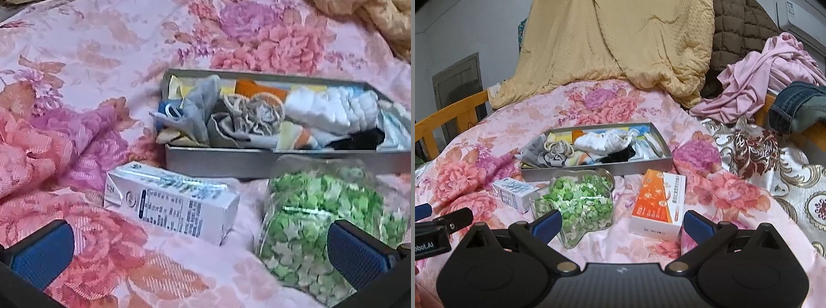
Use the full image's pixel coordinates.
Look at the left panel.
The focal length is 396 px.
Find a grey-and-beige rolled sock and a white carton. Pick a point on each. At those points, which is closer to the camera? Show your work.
Grey-and-beige rolled sock: pixel (252, 111), depth ≈ 41.9 cm
White carton: pixel (173, 200), depth ≈ 32.4 cm
Comparison: 32.4 < 41.9
Answer: white carton
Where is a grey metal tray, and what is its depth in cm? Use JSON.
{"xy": [248, 163], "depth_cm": 40.6}
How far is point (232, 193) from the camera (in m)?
0.342
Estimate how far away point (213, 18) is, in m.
0.787
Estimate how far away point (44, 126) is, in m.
0.381
